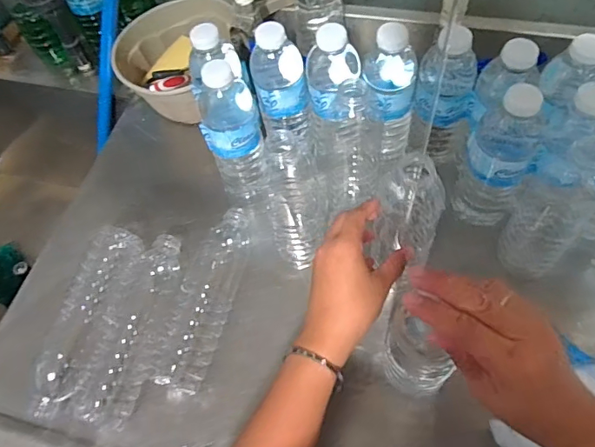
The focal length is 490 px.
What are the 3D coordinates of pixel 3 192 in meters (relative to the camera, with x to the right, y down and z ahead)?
(-0.655, -0.071, 1.078)

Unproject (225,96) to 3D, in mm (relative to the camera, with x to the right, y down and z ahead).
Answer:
(-76, -132, 498)

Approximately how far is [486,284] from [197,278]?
1.086ft

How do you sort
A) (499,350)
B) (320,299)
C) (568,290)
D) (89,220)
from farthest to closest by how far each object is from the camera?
(89,220) > (568,290) > (320,299) > (499,350)

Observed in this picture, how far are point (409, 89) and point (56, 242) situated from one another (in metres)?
0.482

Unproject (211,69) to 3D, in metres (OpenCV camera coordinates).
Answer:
(-0.087, -0.156, 0.477)

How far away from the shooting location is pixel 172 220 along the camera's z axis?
2.252ft

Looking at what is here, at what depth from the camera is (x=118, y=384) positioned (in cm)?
52.7

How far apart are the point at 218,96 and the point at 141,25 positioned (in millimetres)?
289

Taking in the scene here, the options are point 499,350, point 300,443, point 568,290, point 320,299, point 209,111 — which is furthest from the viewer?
point 568,290

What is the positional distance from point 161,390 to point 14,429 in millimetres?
158

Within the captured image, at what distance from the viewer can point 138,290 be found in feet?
1.879

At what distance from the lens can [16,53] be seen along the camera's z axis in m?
0.829

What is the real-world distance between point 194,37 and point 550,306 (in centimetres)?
51.2

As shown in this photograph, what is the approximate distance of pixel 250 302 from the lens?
0.579m

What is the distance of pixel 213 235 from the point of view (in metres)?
0.589

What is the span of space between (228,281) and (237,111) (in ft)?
0.640

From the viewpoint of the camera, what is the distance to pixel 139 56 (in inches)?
27.09

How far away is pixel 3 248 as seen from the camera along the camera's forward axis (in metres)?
1.036

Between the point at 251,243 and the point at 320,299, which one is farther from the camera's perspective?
the point at 251,243

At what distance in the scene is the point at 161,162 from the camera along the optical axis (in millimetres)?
780

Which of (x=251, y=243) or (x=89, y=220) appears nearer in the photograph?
(x=251, y=243)
